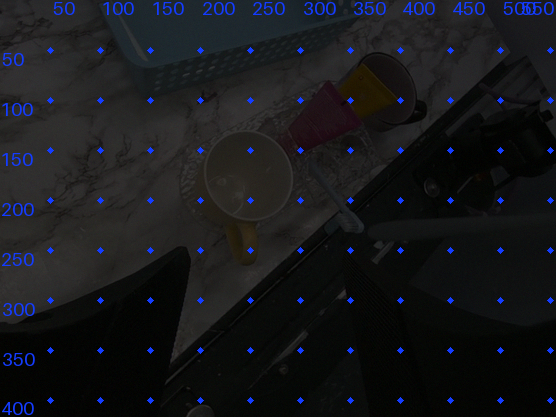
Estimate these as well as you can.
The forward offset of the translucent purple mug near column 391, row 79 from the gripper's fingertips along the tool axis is 0.317 m.
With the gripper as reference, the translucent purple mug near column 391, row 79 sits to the right.
